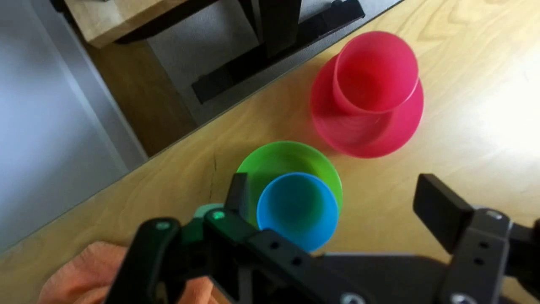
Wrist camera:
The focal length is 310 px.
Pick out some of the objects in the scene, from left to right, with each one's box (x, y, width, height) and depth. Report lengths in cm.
- orange cloth: [38, 242, 179, 62]; 37.5 cm
- green plate: [237, 141, 106, 86]; 33.8 cm
- blue cup: [256, 172, 83, 80]; 35.8 cm
- pink plate: [310, 57, 114, 101]; 35.9 cm
- pink cup: [332, 32, 86, 83]; 35.9 cm

